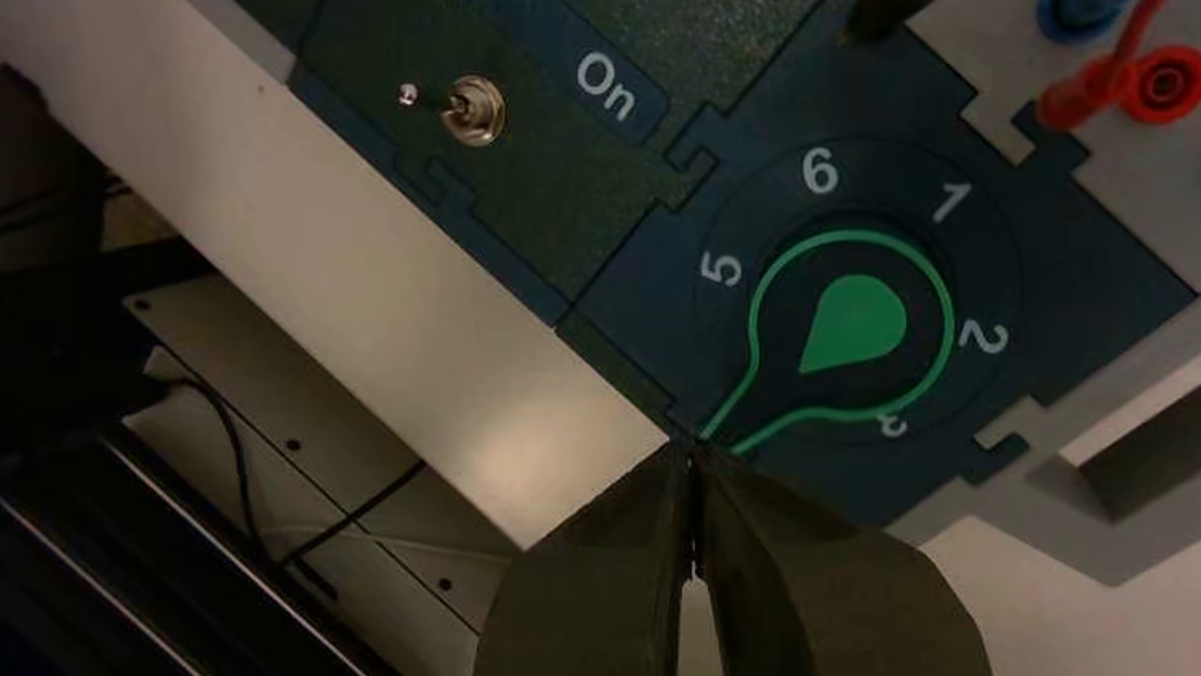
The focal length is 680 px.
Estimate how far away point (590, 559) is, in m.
0.08
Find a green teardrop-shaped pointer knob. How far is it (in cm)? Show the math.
Location: (844, 335)
Edges: (810, 328), (903, 307)
Apparent span = sqrt((903 - 810)**2 + (328 - 307)**2) = 95 px
Real span ~ 1.9 cm
Distance from the camera = focal length * real span / apparent span = 680 * 1.9 / 95 = 13.6 cm
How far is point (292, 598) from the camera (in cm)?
37.8
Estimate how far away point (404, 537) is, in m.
0.48
